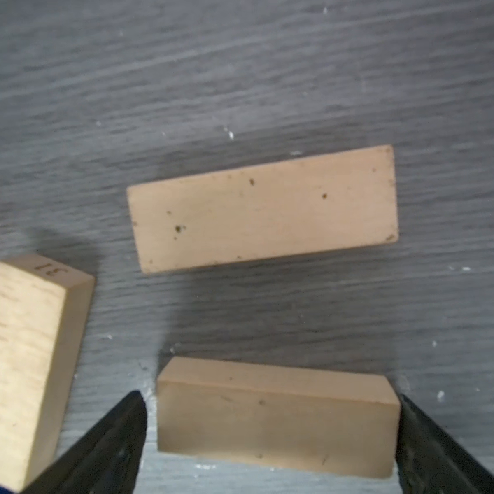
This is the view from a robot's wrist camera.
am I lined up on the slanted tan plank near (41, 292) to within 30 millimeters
no
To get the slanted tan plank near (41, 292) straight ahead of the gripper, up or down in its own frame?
up
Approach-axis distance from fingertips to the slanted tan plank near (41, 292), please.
roughly 9 millimeters
